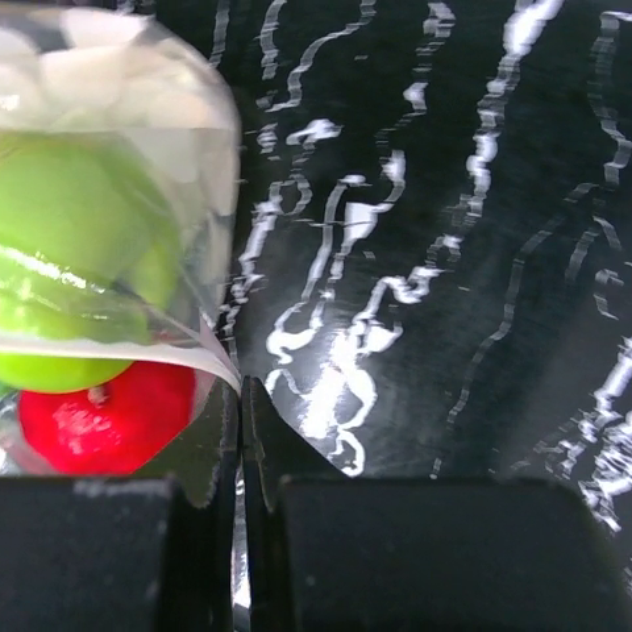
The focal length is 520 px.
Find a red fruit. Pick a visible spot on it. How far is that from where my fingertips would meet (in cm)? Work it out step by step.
Where the fingertips would meet: pixel (240, 389), depth ≈ 14.9 cm
Red fruit: pixel (102, 431), depth ≈ 20.2 cm
Forward = object depth - fingertip depth = 20.2 - 14.9 = 5.3 cm
Right of the fingertips ≈ -5.5 cm
Down from the fingertips ≈ 2.4 cm
Distance = sqrt(forward^2 + right^2 + down^2) = sqrt(5.3^2 + (-5.5)^2 + 2.4^2) = 8.0 cm
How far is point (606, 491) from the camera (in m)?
0.26
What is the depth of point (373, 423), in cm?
28.3
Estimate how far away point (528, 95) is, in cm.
22.9
